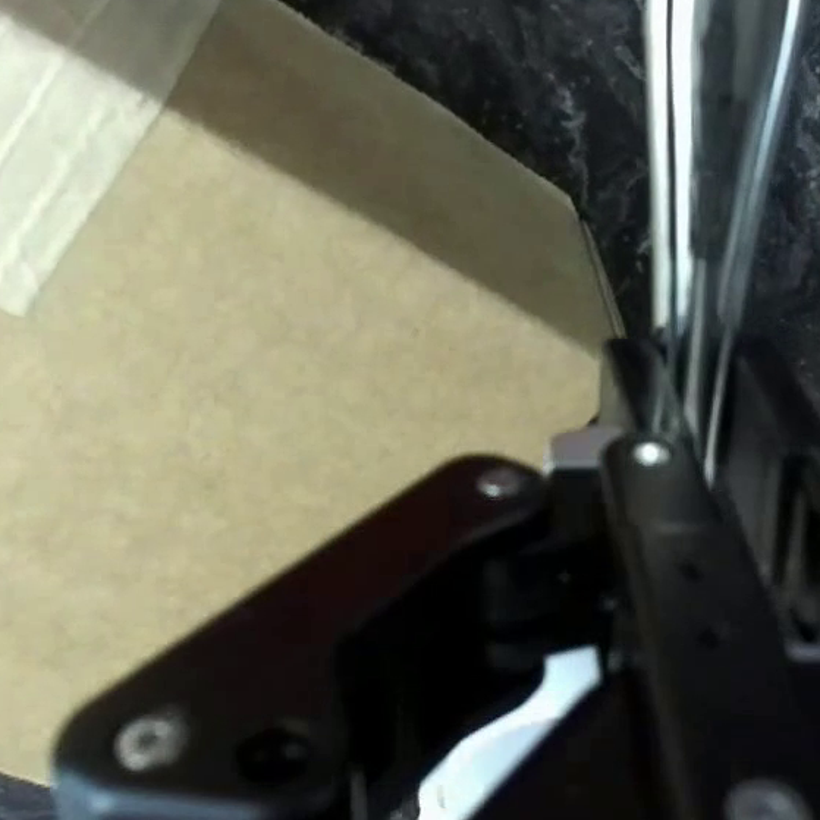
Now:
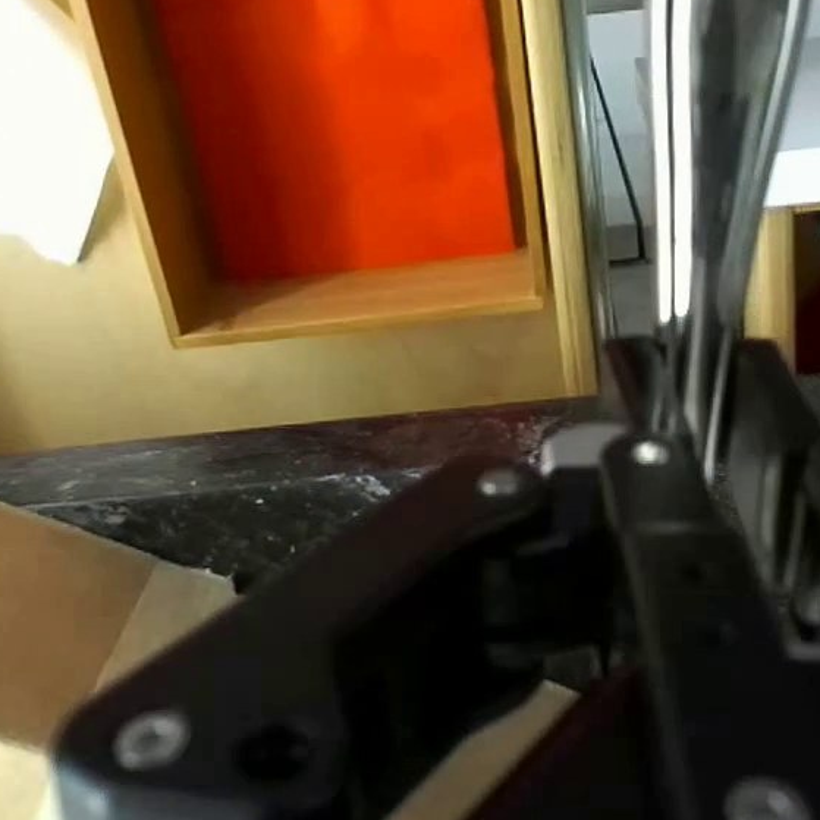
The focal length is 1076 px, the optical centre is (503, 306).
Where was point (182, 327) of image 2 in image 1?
out of view
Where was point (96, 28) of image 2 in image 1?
out of view
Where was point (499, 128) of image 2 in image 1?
out of view
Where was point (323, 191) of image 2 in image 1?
out of view
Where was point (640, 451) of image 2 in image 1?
on the gripper
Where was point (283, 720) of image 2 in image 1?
on the gripper
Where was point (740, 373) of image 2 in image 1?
on the gripper
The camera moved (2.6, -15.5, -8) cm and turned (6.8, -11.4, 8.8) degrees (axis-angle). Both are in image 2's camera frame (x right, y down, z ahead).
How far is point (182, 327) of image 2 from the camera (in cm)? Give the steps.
Same point in image 1: out of view, so can't triangulate
Estimated depth ≈ 43.6 cm
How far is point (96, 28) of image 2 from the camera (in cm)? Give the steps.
Same point in image 1: out of view, so can't triangulate
Estimated depth ≈ 38.9 cm
